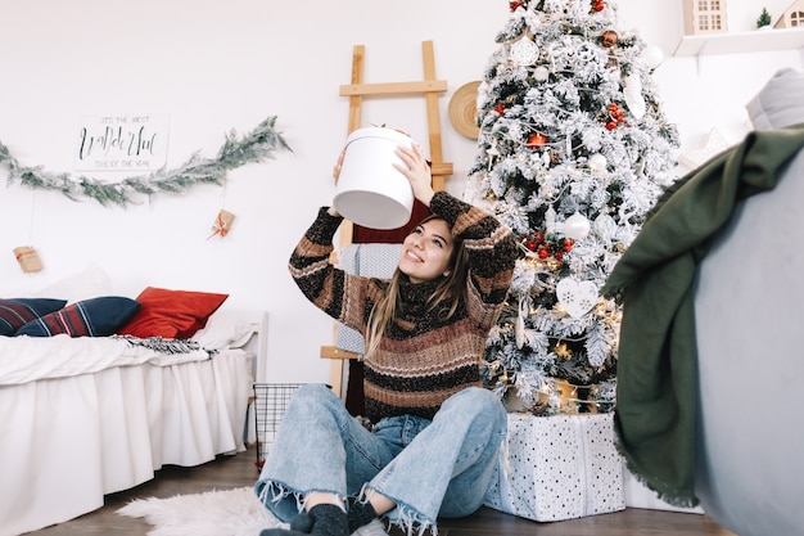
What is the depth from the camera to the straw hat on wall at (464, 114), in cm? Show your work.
Opposite edges: (474, 80), (472, 140)
Physical span across the view ≈ 25.8 cm
Span in the image = √((474 − 472)² + (140 − 80)²) = 60 px
Focal length ≈ 570 px
Depth = focal length × physical span ÷ span in the image = 570 × 25.8 ÷ 60 = 245.1 cm
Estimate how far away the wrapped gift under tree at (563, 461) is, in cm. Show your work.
Opposite edges: (486, 494), (625, 494)
Physical span across the view ≈ 35.2 cm
Span in the image = 625 − 486 = 139 px
Depth = focal length × physical span ÷ span in the image = 570 × 35.2 ÷ 139 = 144.3 cm
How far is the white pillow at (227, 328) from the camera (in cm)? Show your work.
Opposite edges: (191, 339), (263, 312)
Physical span across the view ≈ 32.0 cm
Span in the image = √((263 − 191)² + (339 − 312)²) = 77 px
Depth = focal length × physical span ÷ span in the image = 570 × 32.0 ÷ 77 = 236.9 cm
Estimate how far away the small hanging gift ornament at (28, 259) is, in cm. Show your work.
Opposite edges: (23, 246), (34, 273)
Physical span across the view ≈ 13.9 cm
Span in the image = √((34 − 23)² + (273 − 246)²) = 29 px
Depth = focal length × physical span ÷ span in the image = 570 × 13.9 ÷ 29 = 273.2 cm
